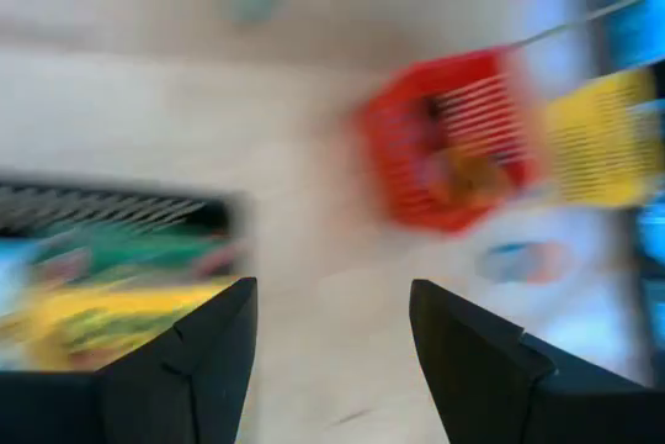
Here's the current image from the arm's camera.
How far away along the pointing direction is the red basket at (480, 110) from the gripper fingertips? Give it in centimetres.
about 24.9 cm
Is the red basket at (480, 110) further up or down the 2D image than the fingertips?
up
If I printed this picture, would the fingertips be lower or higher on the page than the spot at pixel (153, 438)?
higher
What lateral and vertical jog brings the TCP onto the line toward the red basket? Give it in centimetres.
right by 14.5 cm and up by 3.4 cm
